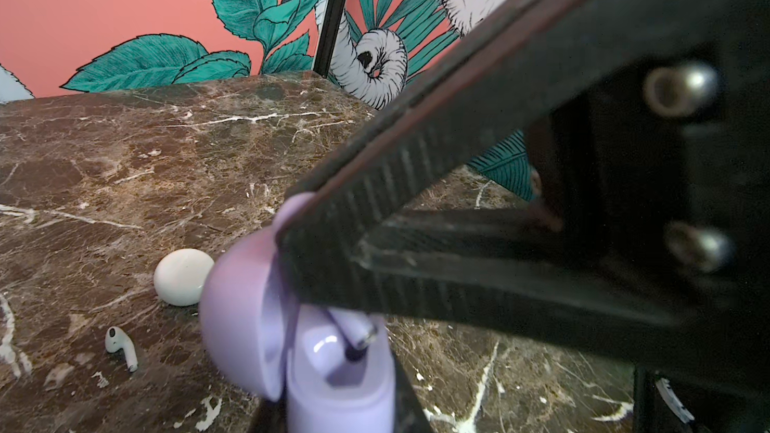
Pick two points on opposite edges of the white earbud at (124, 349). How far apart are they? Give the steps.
True span: about 2.8 cm
Opposite edges: (106, 333), (137, 360)
Span in the image = sqrt((137 - 106)^2 + (360 - 333)^2) = 41 px
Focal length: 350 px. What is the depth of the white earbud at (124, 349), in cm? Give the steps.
Depth = focal length * true span / span in the image = 350 * 2.8 / 41 = 23.9 cm
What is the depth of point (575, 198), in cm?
7.3
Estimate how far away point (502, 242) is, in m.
0.073
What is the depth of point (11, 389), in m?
0.220
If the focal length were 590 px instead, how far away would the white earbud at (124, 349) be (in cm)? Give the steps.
Depth = focal length * true span / span in the image = 590 * 2.8 / 41 = 40.3 cm
